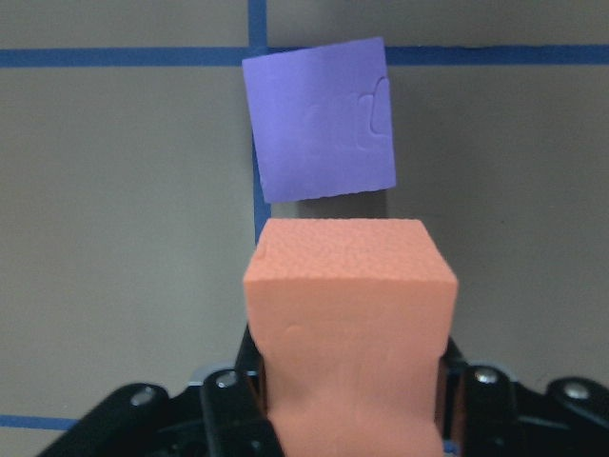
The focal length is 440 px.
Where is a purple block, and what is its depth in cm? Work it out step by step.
Pixel: (320, 105)
Opposite edges: (312, 49), (333, 195)
Size in pixels = √((333 − 312)² + (195 − 49)²) = 148 px
Actual size ≈ 5.7 cm
Depth = focal length × actual size / size in pixels = 440 × 5.7 / 148 = 16.9 cm
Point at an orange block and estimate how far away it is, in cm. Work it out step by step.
Pixel: (349, 297)
Opposite edges: (252, 337), (446, 338)
Size in pixels = √((446 − 252)² + (338 − 337)²) = 194 px
Actual size ≈ 5.3 cm
Depth = focal length × actual size / size in pixels = 440 × 5.3 / 194 = 12.0 cm
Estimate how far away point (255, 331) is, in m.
0.121
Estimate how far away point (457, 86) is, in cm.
22.8
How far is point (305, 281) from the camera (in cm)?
11.6
